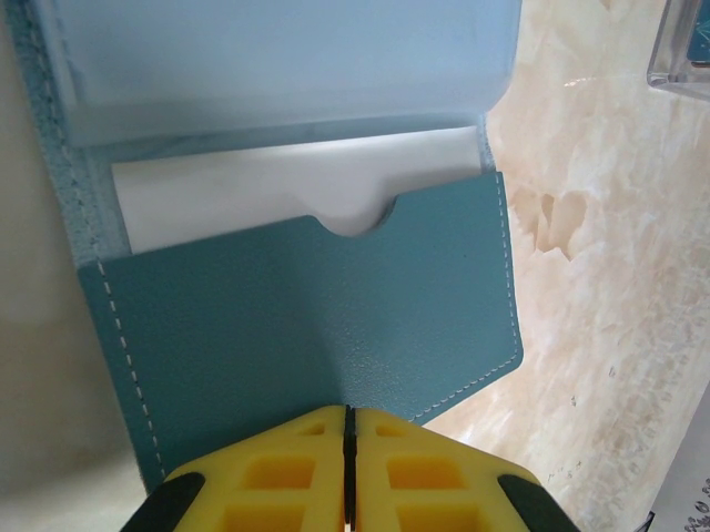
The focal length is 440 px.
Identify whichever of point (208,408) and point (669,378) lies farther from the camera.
point (669,378)

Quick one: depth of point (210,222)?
0.079 m

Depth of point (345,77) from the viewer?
0.086 m

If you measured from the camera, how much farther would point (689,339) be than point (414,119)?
0.305 m

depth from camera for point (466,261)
0.116 m

